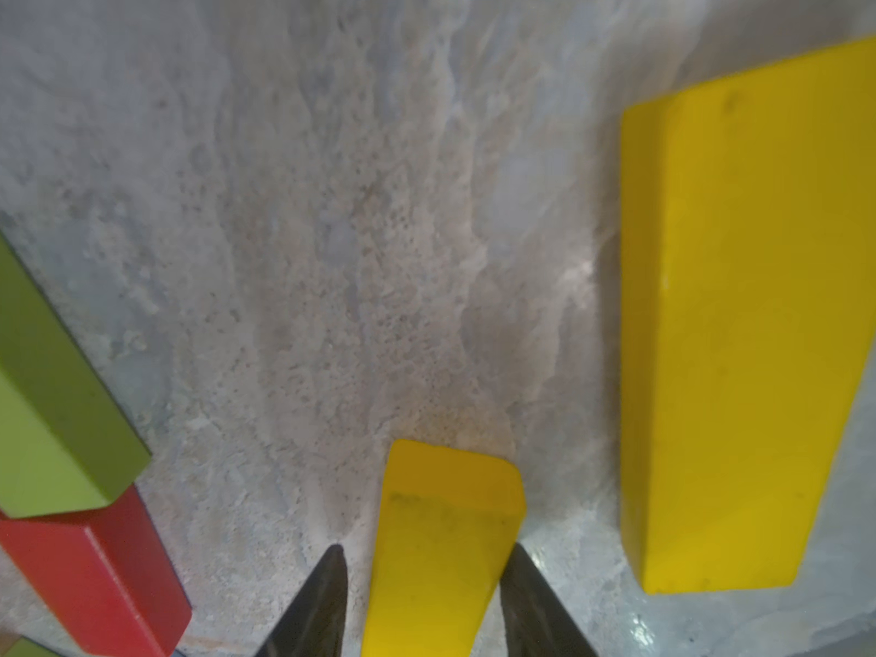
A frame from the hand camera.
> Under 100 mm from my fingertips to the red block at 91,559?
Yes.
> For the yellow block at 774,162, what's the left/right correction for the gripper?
Right: 0.04 m.
